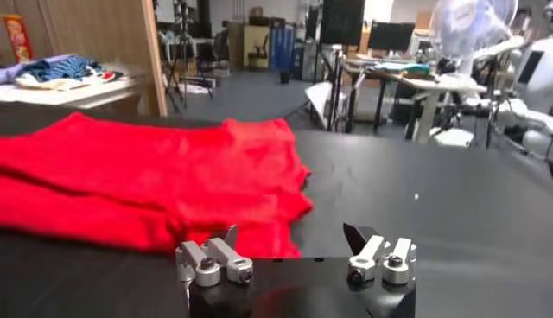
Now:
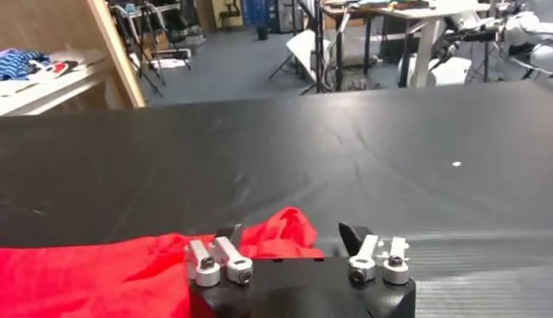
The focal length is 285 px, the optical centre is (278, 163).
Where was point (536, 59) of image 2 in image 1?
[527, 142]
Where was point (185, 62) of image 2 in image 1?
[208, 91]
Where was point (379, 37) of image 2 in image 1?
[392, 100]
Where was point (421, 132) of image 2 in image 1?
[397, 172]
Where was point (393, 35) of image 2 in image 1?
[403, 100]
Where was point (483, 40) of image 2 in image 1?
[478, 116]
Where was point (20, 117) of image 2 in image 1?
[75, 109]
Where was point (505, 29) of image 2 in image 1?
[497, 111]
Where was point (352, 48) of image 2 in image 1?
[365, 105]
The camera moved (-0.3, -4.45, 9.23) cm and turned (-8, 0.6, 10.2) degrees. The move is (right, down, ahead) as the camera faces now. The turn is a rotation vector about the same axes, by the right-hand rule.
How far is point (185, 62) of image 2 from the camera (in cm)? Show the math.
Same point in image 1: (208, 91)
Lens distortion: small
With the camera's turn undone = (208, 91) rotated by (8, -0.6, -10.2) degrees = (186, 62)
Shift in x = 186 − 185 = 1 px, too small to triangulate
Depth by eye ≈ 433.6 cm
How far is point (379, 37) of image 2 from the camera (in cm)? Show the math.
Same point in image 1: (392, 100)
Lens distortion: small
With the camera's turn undone = (392, 100) rotated by (8, -0.6, -10.2) degrees = (377, 37)
Shift in x = 377 − 379 = -2 px, too small to triangulate
Depth by eye ≈ 355.4 cm
